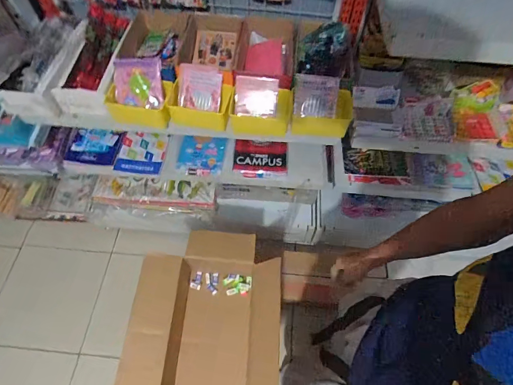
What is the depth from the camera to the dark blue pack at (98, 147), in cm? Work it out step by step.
Edge pixels: (67, 145), (119, 151)
True size across the line of sight: about 17.3 cm
Size in pixels = sqrt((119 - 67)^2 + (151 - 145)^2) = 52 px
Focal length: about 330 px
Distance from the camera = focal length * true size / size in pixels = 330 * 17.3 / 52 = 109.8 cm
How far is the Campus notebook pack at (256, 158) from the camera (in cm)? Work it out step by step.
Edge pixels: (233, 158), (287, 158)
True size across the line of sight: about 18.2 cm
Size in pixels = 287 - 233 = 54 px
Distance from the camera = focal length * true size / size in pixels = 330 * 18.2 / 54 = 111.2 cm
